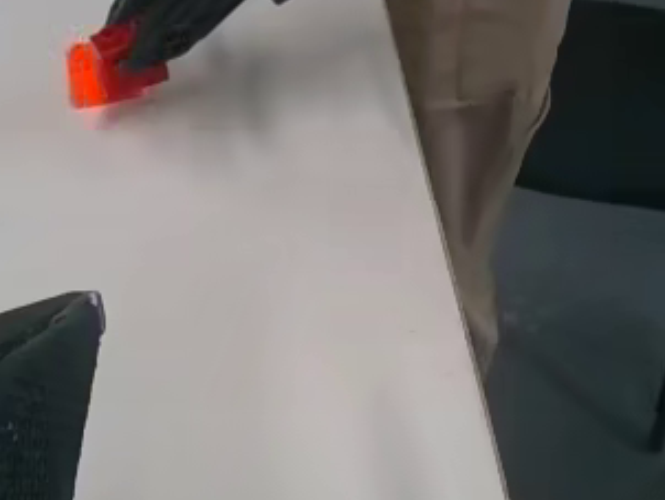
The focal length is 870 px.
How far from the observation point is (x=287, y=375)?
0.317m

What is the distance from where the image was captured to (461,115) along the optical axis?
837 millimetres

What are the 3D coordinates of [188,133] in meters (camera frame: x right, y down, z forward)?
(-0.072, -0.060, 0.439)

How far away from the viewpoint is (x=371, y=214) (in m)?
0.387

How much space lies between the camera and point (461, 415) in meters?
0.300

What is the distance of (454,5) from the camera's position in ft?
2.441

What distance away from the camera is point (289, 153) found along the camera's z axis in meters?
0.423

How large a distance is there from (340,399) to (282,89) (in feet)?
0.702

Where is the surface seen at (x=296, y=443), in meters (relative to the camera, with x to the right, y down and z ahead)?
(-0.012, 0.064, 0.293)

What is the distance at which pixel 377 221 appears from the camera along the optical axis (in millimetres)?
384

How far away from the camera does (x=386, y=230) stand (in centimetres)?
37.9

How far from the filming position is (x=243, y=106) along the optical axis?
455mm

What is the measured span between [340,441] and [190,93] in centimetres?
24.3

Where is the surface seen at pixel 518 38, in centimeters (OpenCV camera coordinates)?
(16.7, -19.0, 77.3)
